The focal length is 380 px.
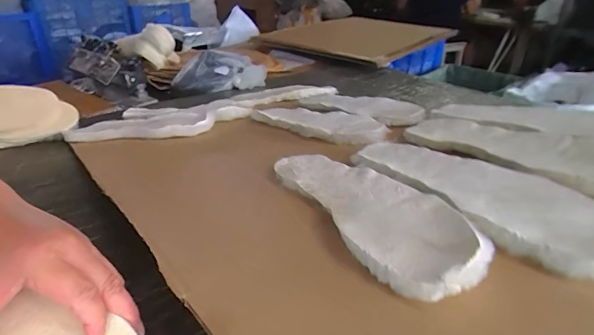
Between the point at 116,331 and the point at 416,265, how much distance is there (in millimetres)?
227

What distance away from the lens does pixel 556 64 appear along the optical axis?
237.7cm

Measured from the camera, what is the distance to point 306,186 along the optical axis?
406 mm

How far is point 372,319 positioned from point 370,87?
96.8 cm

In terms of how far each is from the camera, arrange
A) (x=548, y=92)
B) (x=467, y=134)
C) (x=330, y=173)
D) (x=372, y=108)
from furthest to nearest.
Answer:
(x=548, y=92) > (x=372, y=108) > (x=467, y=134) > (x=330, y=173)

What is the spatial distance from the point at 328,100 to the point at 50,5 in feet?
7.824

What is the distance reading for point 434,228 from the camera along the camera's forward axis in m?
0.293

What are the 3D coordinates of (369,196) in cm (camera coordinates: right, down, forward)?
(6.9, 2.8, 36.1)

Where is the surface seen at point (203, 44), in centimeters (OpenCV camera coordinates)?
(-40.2, -52.9, 161.6)

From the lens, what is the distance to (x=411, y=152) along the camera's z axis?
45.1 centimetres

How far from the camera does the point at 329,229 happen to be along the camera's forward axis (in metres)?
0.339

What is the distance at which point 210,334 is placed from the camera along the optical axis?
251 mm

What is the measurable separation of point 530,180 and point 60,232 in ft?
1.302

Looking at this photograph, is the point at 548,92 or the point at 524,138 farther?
the point at 548,92

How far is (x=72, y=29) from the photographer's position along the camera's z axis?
7.830 feet

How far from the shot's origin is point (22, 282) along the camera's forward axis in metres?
0.249

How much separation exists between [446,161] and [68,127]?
68.7 cm

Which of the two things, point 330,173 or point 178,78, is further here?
point 178,78

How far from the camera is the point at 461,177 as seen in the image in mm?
366

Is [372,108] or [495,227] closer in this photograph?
[495,227]

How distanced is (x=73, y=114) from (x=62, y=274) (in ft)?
1.881

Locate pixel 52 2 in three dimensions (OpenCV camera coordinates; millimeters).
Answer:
(-1509, -1015, 2314)

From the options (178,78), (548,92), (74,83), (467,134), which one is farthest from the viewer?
(548,92)
